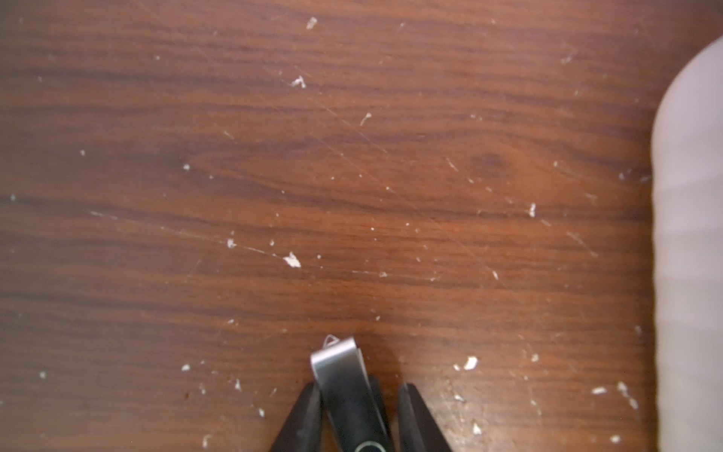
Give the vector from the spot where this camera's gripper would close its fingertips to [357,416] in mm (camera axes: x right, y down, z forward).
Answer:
(-1, 4, -11)

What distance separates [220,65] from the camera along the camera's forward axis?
0.331 feet

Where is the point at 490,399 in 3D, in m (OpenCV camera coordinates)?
(0.051, 0.058, 0.100)

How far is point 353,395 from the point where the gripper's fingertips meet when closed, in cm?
1.1

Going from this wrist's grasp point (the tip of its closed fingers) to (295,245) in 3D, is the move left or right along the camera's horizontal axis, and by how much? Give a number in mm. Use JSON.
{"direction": "left", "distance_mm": 26}

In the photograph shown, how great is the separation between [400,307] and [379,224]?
0.03 meters

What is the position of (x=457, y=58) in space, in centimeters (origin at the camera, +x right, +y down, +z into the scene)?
(4.0, -7.2, 10.6)

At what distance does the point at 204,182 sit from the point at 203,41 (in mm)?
53

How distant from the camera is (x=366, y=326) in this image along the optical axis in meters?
0.10

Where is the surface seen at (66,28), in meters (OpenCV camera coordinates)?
(-0.113, -0.077, 0.097)

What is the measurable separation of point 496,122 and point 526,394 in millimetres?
104

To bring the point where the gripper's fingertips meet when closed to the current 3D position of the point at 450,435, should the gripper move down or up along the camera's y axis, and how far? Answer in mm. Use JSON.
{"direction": "down", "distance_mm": 20}

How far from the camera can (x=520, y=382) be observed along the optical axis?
3.95 inches

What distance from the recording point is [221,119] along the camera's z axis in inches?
3.94

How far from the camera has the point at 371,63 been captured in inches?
4.10

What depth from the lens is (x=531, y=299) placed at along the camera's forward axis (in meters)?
0.10

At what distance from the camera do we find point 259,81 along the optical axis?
101mm

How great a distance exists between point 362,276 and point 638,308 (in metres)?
0.12

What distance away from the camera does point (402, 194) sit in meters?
0.10

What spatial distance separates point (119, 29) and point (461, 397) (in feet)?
0.62

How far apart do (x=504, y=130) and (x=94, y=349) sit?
0.18m

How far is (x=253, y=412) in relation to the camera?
94mm
